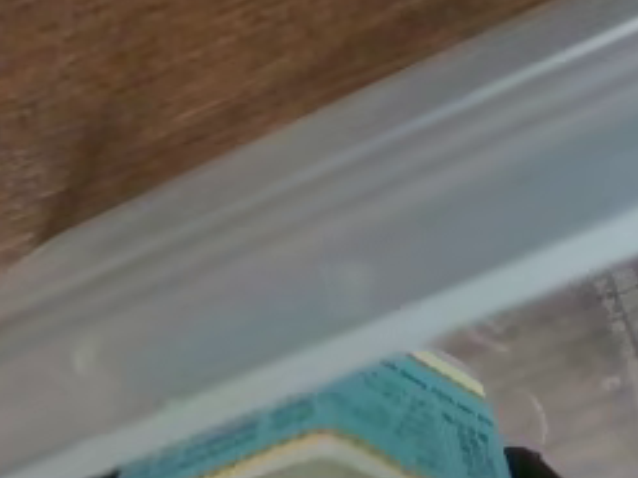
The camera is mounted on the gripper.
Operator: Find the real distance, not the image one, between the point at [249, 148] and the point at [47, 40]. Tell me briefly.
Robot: A string stretched from the point at [249, 148] to the point at [47, 40] would measure 3.6 cm.
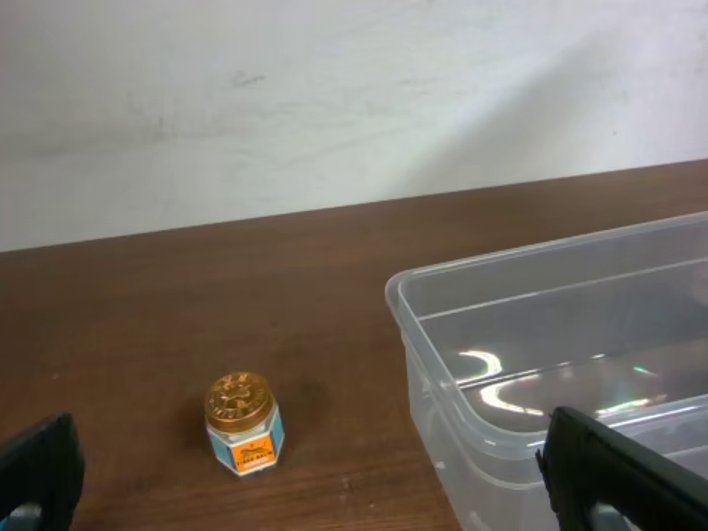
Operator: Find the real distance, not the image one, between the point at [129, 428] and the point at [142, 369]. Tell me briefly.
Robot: A string stretched from the point at [129, 428] to the point at [142, 369] would measure 6.3 cm.
